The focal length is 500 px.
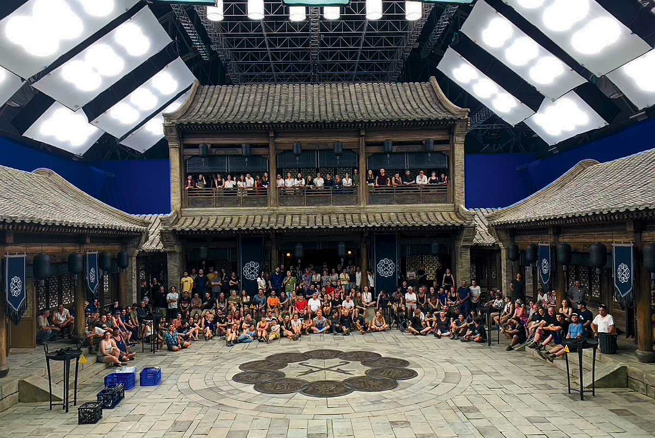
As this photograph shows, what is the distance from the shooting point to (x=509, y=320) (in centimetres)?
1570

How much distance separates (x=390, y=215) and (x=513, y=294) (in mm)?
5592

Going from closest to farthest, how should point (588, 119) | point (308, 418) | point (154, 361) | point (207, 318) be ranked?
point (308, 418) → point (154, 361) → point (207, 318) → point (588, 119)

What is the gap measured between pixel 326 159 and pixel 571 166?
47.7ft

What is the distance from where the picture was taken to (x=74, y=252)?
45.6ft

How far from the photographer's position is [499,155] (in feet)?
107

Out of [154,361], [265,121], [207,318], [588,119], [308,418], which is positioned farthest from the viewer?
[588,119]

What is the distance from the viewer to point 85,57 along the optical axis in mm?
21594

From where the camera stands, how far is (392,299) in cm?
1883

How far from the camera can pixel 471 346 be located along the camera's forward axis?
1482cm

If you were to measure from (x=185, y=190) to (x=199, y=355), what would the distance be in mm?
8544

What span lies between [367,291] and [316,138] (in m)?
6.82

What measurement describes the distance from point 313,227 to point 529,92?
13.9 metres

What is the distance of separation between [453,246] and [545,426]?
39.4 feet

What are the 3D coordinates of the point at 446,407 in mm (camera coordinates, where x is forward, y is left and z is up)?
(9625, -2270, -3601)

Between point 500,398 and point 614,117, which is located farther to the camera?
point 614,117

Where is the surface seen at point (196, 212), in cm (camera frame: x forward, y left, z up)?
(2050, 532, 27)

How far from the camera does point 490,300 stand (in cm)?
1753

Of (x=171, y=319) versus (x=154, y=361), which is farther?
(x=171, y=319)

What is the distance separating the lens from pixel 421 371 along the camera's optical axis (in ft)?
39.7

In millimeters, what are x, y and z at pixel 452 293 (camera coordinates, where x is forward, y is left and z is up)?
(18234, -4518, -2689)

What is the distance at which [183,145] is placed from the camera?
20766mm

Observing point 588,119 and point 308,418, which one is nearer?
point 308,418
